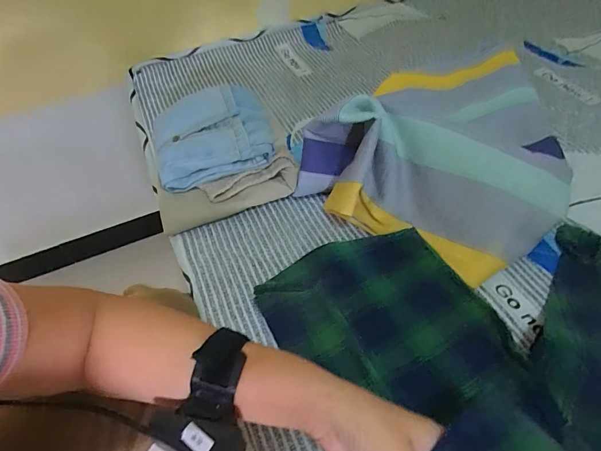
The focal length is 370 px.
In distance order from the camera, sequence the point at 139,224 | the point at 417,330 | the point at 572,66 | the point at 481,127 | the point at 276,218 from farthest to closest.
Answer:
1. the point at 139,224
2. the point at 572,66
3. the point at 481,127
4. the point at 276,218
5. the point at 417,330

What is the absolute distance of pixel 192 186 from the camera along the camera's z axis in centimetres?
50.0

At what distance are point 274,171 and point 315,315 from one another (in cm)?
20.3

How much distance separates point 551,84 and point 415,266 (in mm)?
496

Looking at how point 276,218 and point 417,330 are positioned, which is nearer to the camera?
point 417,330

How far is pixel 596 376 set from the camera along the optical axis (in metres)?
0.311

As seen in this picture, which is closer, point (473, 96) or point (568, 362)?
point (568, 362)

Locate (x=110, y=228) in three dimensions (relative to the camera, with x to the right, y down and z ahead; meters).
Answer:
(-0.487, 0.008, 0.962)

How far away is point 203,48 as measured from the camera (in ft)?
2.372

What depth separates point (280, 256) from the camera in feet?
1.481

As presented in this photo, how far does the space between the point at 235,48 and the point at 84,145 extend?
1.118ft

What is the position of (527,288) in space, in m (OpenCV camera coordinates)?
(0.251, 0.069, 0.414)

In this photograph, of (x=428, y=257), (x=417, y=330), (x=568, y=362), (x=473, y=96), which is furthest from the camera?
(x=473, y=96)

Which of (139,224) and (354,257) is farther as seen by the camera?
(139,224)

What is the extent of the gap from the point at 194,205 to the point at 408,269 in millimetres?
276

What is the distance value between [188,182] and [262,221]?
0.112 meters

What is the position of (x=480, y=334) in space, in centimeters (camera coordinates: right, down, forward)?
(17.7, 10.7, 36.7)

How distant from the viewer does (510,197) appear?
422 mm

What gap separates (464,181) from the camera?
437 millimetres

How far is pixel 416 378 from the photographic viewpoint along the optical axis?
350 millimetres

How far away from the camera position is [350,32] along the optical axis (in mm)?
772

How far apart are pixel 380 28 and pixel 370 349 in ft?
2.262

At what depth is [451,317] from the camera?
1.260 feet
